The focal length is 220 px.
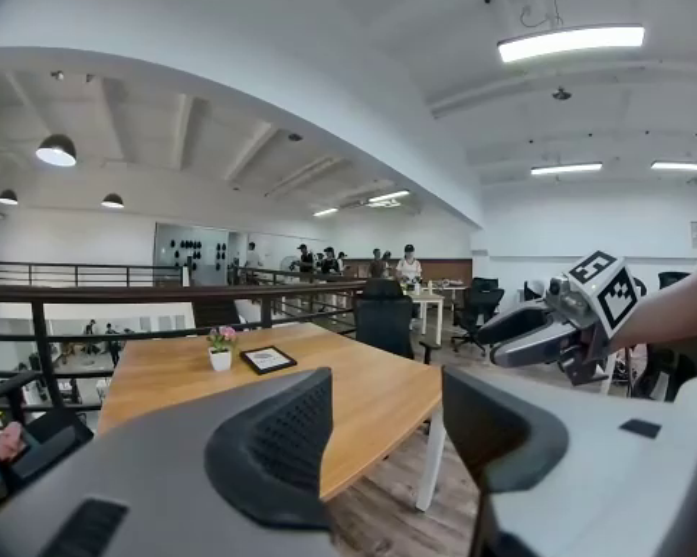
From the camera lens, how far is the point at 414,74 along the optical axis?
1944mm

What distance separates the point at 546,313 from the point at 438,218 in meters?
5.274

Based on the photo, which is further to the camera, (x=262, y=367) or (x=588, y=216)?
(x=588, y=216)

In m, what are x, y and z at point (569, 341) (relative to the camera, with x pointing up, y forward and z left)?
(-0.075, 0.160, -0.235)

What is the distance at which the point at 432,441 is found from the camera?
2.106ft

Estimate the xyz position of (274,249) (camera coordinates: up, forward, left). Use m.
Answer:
(0.767, 5.897, 2.033)

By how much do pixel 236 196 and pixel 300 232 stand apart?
217.4 centimetres

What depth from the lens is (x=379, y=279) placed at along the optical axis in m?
1.797

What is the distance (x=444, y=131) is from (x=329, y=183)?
10.894 feet

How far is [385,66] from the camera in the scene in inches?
69.51

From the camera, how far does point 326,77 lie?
137.6 cm

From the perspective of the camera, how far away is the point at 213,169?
492.0 cm

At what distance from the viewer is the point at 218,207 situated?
5.566 meters

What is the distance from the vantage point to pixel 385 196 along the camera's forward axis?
478.6 centimetres

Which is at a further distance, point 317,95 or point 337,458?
point 317,95

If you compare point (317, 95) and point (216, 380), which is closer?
point (216, 380)

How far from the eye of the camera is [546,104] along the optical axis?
5.425ft

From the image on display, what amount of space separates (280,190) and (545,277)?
6891 millimetres

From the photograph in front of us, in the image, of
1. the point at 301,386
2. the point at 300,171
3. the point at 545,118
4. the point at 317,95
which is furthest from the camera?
the point at 300,171

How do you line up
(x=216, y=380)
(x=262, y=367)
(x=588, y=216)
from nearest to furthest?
(x=216, y=380)
(x=262, y=367)
(x=588, y=216)

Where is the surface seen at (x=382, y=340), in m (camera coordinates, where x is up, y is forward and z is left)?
(-0.490, 1.667, -0.256)

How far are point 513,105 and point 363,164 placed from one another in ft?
7.950

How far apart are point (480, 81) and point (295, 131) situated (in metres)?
2.418
